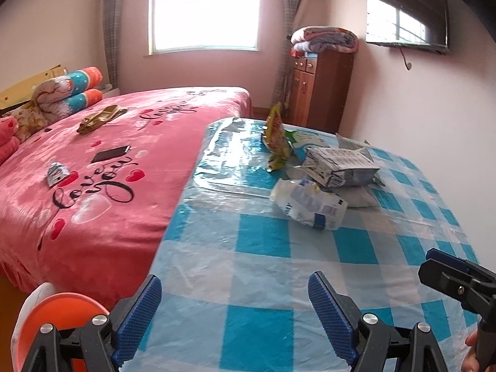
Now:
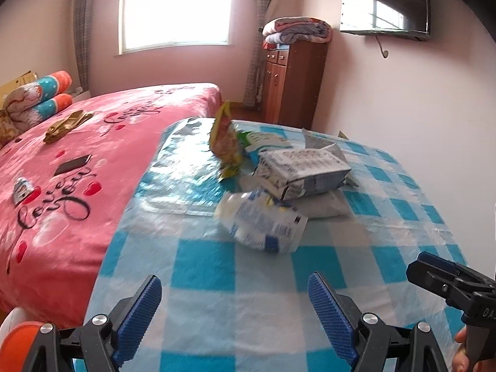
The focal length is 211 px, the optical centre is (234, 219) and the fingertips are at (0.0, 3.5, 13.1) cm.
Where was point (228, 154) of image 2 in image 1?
[279, 148]
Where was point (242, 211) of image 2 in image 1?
[295, 194]
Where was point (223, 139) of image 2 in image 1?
[276, 134]
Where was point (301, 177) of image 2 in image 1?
[342, 169]
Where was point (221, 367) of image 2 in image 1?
[282, 319]
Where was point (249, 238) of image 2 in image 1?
[301, 216]
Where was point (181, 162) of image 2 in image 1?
[232, 154]
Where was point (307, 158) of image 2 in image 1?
[344, 156]
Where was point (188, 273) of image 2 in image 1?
[250, 241]
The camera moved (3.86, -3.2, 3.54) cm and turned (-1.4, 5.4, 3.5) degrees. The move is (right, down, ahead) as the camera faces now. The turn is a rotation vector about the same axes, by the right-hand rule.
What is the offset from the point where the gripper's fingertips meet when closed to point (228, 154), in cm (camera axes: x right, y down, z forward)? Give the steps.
Same point in image 1: (279, 148)
Lens distortion: too large to triangulate
Estimated depth ≈ 25.3 cm
Right of the camera ≈ -0.7 cm
Down from the camera ≈ -8.1 cm
From the fingertips = (right, down, depth) - fingertips = (-0.7, -8.1, 25.3) - (0.0, 3.5, 13.1) = (-0.7, -11.6, 12.2) cm
Between the fingers? no
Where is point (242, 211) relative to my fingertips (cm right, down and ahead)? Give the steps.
Same point in image 1: (295, 194)
Lens distortion: too large to triangulate
Estimated depth ≈ 20.8 cm
Right of the camera = (x - centre x) × depth / focal length = (242 - 234) × 20.8 / 211 = 0.8 cm
Down from the camera = (y - centre y) × depth / focal length = (211 - 219) × 20.8 / 211 = -0.8 cm
From the fingertips = (right, down, depth) - fingertips = (0.8, -0.8, 20.8) - (0.0, 3.5, 13.1) = (0.8, -4.3, 7.7) cm
Between the fingers? no
